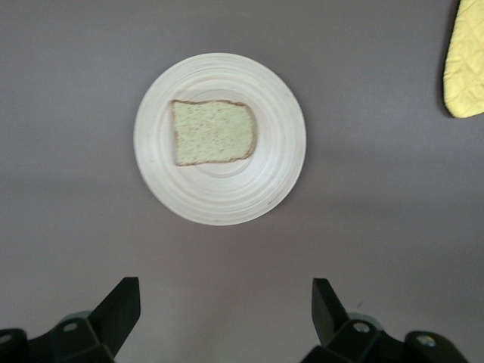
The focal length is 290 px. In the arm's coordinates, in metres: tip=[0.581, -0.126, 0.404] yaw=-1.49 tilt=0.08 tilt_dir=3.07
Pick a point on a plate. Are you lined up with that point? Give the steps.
Plate: at (229, 193)
Spot straight below the gripper: (241, 181)
Gap right in the image ≈ -0.024 m
Gap up in the image ≈ -0.021 m
Image right, in the arm's axes = (cos(yaw), sin(yaw)) = (cos(-1.49), sin(-1.49)) = (0.081, -0.997)
Image up, in the arm's axes = (-sin(yaw), cos(yaw)) = (0.997, 0.081)
Move = gap right × image right + gap up × image up = -0.024 × (0.081, -0.997) + (-0.021) × (0.997, 0.081) = (-0.023, 0.022) m
New position = tip + move = (0.581, -0.126) + (-0.023, 0.022) = (0.558, -0.104) m
Length of the move = √((-0.023)² + 0.022²) = 0.032 m
Lined up (within 0.02 m)? 0.032 ≥ 0.02, so no
